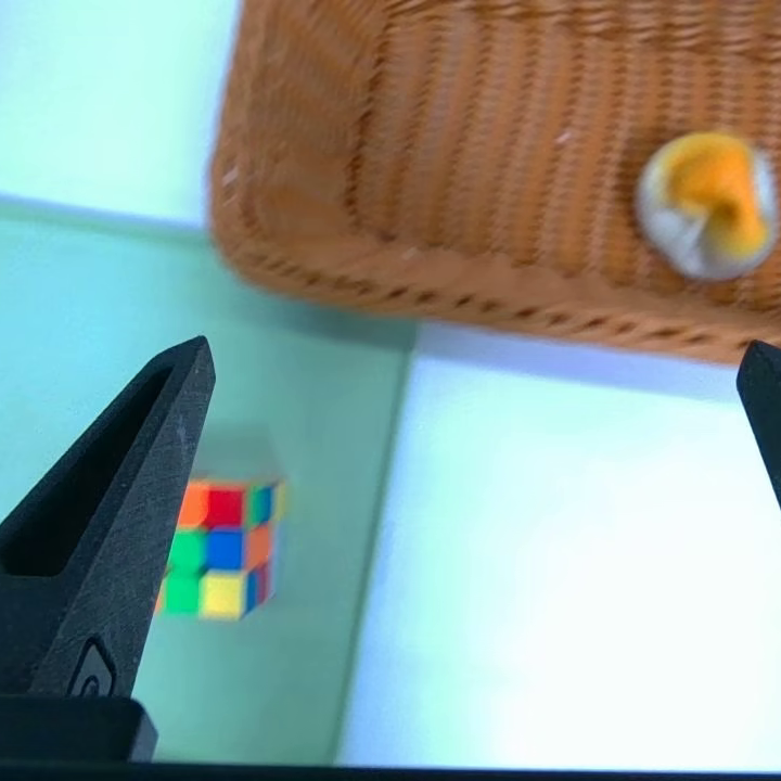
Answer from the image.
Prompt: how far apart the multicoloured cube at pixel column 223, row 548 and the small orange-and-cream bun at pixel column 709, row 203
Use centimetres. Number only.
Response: 26.2

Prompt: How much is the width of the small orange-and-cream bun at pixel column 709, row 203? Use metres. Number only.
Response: 0.061

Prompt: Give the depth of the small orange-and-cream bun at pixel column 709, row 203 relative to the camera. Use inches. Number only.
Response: 12.5

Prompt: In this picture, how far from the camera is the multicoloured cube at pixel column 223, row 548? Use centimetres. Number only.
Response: 29.6

